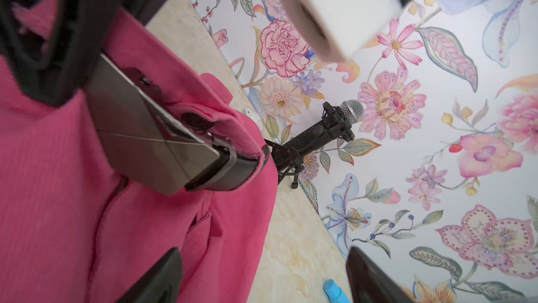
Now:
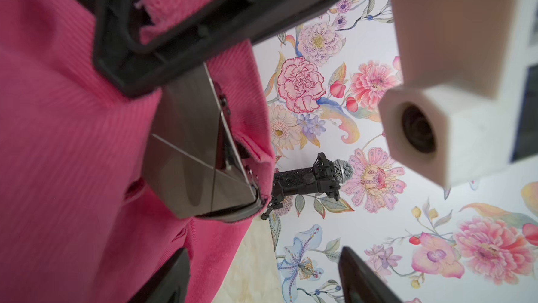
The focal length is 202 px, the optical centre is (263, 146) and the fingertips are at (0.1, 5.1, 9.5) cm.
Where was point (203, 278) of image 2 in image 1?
[243, 251]
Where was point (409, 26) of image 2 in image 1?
out of view
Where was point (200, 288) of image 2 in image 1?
[243, 260]
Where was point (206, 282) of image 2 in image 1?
[247, 253]
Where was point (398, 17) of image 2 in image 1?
out of view
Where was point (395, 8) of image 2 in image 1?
out of view
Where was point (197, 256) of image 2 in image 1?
[231, 234]
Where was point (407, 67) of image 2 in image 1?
out of view
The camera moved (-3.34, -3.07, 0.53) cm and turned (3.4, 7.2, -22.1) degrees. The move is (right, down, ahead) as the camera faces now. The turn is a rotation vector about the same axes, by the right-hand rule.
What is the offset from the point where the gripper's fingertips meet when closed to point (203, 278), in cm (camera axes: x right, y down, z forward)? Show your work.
Same point in image 1: (243, 251)
Lens distortion: small, but non-square pixels can throw off triangulation
Depth by eye ≈ 24.4 cm
Right of the camera ≈ -7.3 cm
Down from the camera ≈ 14.9 cm
From the fingertips = (right, down, depth) - fingertips = (-7.3, 14.9, 24.4) - (0.1, 5.1, 9.5) = (-7.4, 9.8, 14.9) cm
Between the fingers? no
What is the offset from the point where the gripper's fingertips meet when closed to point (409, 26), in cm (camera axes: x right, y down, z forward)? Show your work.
Same point in image 1: out of view, so can't triangulate
Depth by eye ≈ 7.5 cm
Right of the camera ≈ 5.5 cm
Down from the camera ≈ -4.2 cm
From the fingertips = (right, down, depth) - fingertips = (5.5, -4.2, 7.5) - (0.1, 5.1, 9.5) = (5.4, -9.3, -2.0) cm
Between the fingers? no
